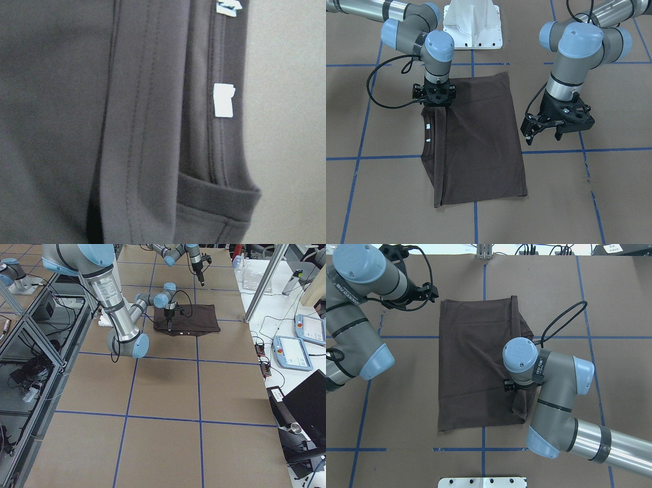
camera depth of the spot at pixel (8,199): 14.0 cm
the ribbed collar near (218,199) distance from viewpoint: 16.3 cm
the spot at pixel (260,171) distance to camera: 17.1 cm
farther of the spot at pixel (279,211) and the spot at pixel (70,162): the spot at pixel (279,211)
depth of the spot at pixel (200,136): 15.8 cm
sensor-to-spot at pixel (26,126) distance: 14.0 cm
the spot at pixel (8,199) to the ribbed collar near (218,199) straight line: 11.3 cm
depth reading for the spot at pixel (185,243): 16.1 cm
